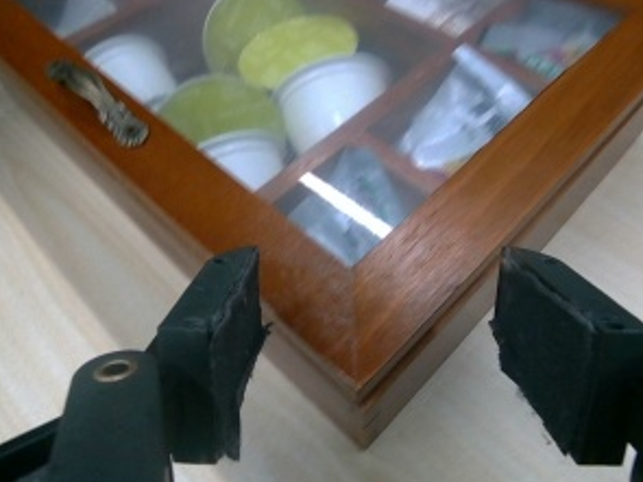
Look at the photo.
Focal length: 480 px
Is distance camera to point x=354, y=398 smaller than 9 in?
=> Yes.
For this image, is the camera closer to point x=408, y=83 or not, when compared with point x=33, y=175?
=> Yes.
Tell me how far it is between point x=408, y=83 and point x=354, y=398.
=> approx 4.6 in
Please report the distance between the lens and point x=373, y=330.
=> Point x=373, y=330 sits about 4.3 in away.
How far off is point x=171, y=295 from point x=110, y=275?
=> That's roughly 1.1 in.
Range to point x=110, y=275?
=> The depth is 7.7 in.
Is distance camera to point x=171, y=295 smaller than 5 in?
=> No.
